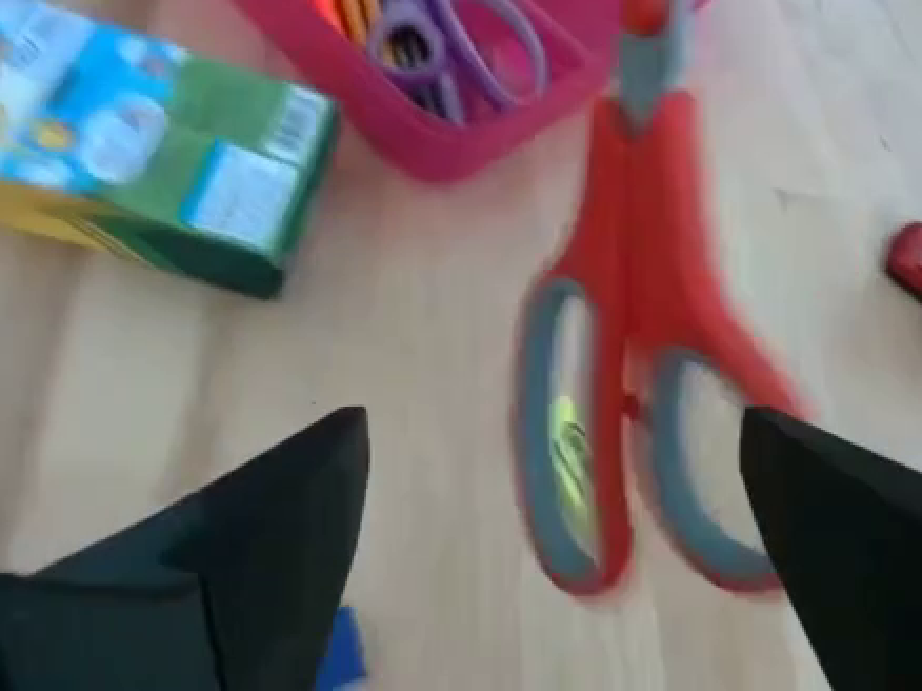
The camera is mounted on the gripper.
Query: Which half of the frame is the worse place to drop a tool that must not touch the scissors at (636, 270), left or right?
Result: right
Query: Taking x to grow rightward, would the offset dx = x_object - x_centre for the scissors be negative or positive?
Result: positive
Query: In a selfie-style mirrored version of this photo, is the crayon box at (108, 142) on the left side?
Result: no
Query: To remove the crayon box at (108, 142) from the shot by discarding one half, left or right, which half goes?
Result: left
